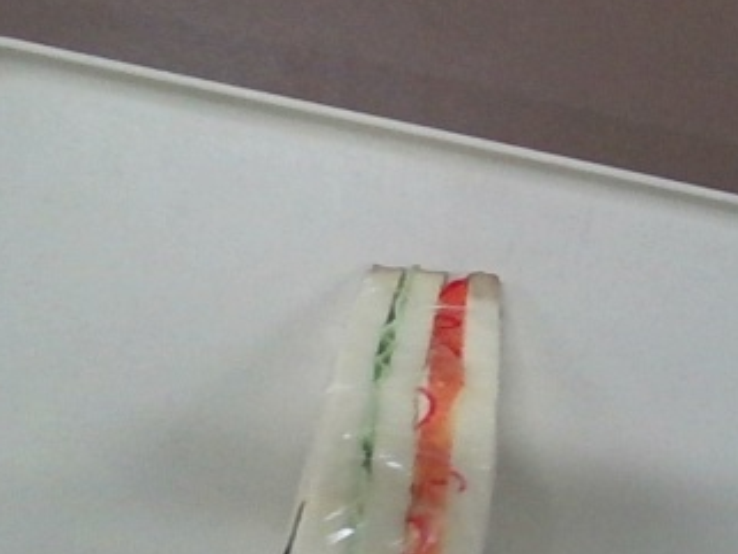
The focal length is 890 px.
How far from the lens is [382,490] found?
0.248m

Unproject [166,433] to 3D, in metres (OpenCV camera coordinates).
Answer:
(-0.070, 0.055, 0.316)

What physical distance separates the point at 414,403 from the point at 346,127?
106 millimetres

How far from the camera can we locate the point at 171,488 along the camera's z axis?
1.036 ft

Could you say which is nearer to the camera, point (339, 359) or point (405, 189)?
point (339, 359)

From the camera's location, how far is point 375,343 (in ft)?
0.929

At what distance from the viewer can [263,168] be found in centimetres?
31.5

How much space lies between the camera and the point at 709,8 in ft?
1.023

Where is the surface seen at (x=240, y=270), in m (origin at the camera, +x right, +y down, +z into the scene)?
(-0.043, -0.002, 0.315)

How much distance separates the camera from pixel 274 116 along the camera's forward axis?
315 millimetres

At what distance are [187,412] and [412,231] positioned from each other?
100 mm

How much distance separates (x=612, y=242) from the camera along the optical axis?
310 millimetres

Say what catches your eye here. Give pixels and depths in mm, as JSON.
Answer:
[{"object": "sandwich", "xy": [387, 495], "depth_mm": 247}, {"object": "tray", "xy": [33, 265], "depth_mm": 318}]

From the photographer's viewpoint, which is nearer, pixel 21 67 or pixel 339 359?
pixel 339 359

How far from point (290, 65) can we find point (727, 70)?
15.3cm

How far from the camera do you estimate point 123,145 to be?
0.317 m

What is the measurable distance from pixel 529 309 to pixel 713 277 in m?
0.067
